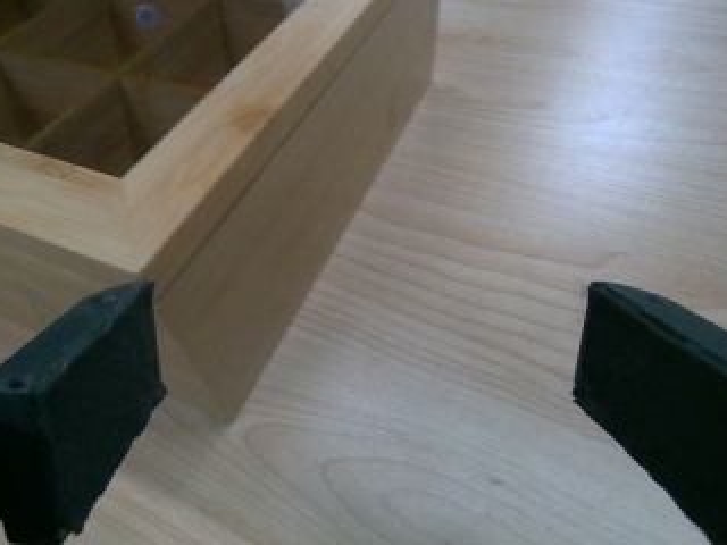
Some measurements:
farthest of the spot at (241, 248) and the spot at (544, 273): The spot at (544, 273)
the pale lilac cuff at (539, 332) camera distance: Not in view
the box at (278, 194) depth from viewpoint: 153 mm
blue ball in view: No
